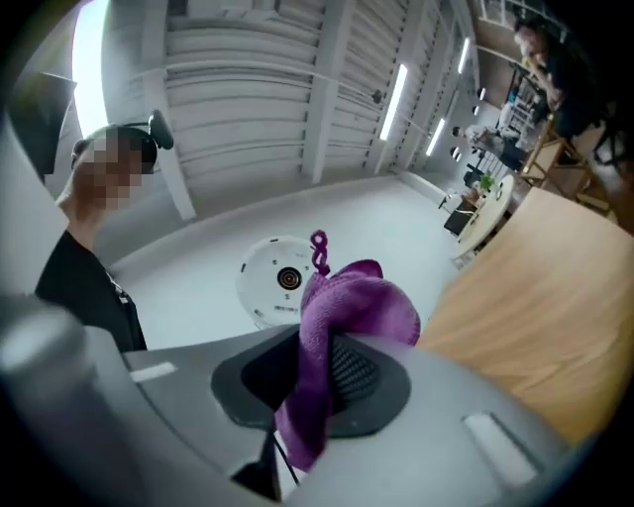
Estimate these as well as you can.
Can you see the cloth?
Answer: Yes
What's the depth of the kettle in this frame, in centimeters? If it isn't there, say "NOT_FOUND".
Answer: NOT_FOUND
